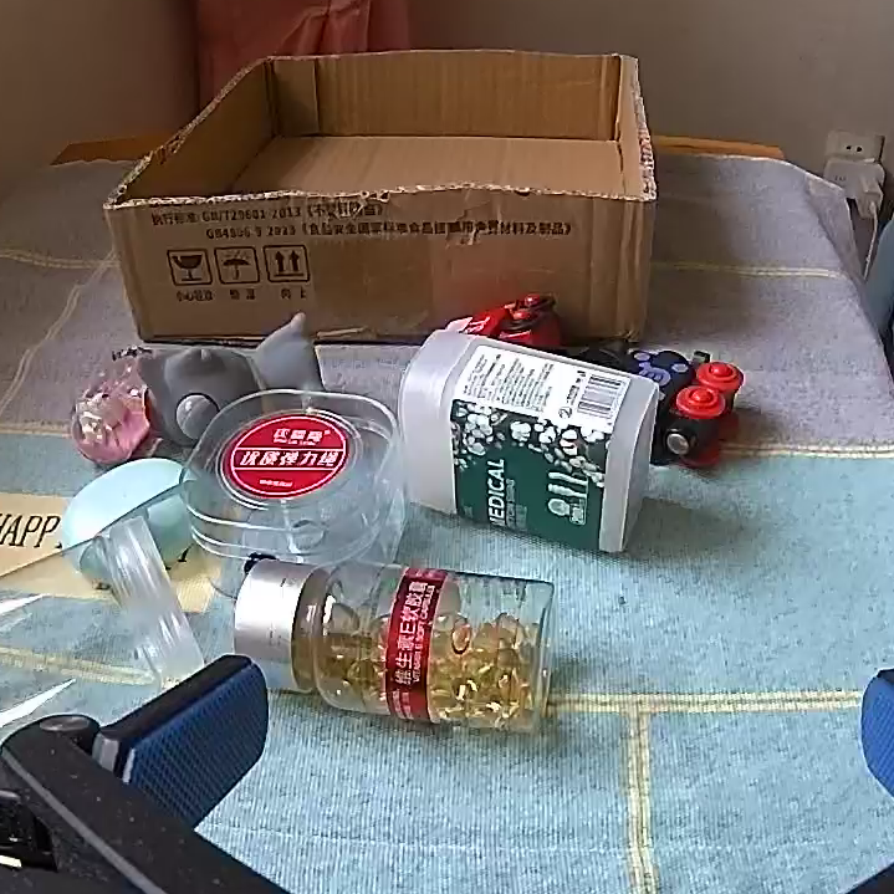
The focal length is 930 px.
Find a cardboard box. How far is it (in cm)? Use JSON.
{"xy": [388, 195], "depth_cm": 38.1}
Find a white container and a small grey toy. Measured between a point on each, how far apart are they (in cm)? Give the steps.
White container: at (512, 437), depth ≈ 30.6 cm
Small grey toy: at (195, 381), depth ≈ 33.3 cm
Offset in the image plane ≈ 12.6 cm
Depth offset = 33.3 - 30.6 = 2.7 cm
Total distance = sqrt(offset in the image plane^2 + depth offset^2) = sqrt(12.6^2 + 2.7^2) = 12.9 cm
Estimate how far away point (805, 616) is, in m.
0.318
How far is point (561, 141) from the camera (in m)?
0.606
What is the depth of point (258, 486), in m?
0.301
